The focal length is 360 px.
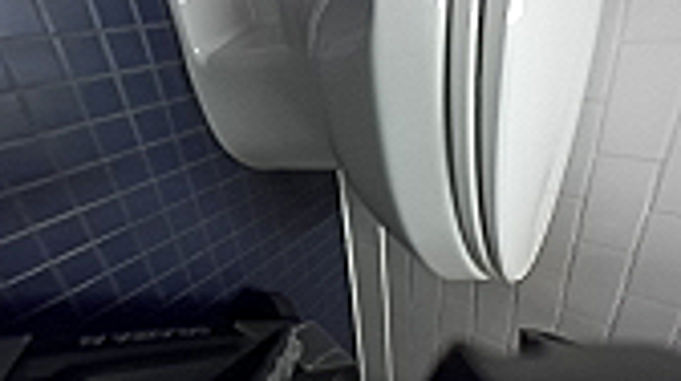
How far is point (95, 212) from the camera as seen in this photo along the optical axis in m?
0.498

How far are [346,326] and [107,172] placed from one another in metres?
0.805

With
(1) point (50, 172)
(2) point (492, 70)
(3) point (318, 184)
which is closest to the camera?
(2) point (492, 70)

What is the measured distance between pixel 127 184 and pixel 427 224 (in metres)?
0.427

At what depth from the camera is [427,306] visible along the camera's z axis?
0.921m

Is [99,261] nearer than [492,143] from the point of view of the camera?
No

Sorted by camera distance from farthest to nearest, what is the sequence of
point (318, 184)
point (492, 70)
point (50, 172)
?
point (318, 184) → point (50, 172) → point (492, 70)

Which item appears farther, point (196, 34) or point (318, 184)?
point (318, 184)

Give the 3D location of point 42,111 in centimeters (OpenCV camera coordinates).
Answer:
(-35.4, -10.8, 43.6)

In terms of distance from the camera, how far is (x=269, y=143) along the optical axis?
550 millimetres

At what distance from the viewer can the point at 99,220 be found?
50.4cm

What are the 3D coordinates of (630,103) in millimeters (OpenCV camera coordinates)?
(403, -133, 493)

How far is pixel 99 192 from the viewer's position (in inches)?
19.56

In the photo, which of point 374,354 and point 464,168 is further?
point 374,354

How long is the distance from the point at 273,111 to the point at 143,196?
0.236m

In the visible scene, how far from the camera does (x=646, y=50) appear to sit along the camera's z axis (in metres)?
0.463

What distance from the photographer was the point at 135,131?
518 millimetres

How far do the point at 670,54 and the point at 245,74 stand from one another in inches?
21.52

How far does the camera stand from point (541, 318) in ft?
2.331

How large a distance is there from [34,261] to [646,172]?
830 millimetres

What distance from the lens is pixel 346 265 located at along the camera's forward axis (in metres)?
1.019

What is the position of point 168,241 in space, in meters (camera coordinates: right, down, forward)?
(-0.271, 0.066, 0.588)

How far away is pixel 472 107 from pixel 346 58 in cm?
12.5
